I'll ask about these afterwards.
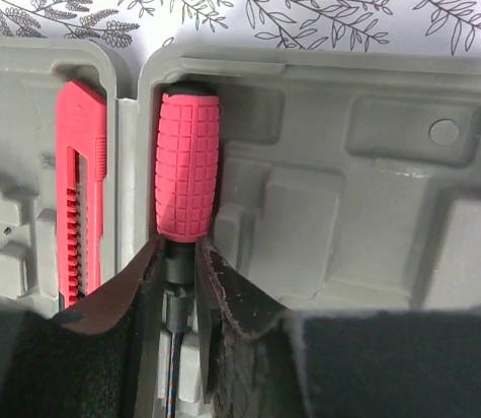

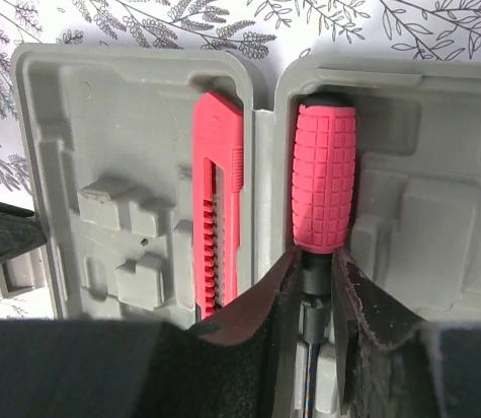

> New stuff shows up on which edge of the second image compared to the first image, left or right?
left
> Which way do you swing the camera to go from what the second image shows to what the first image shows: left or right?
right
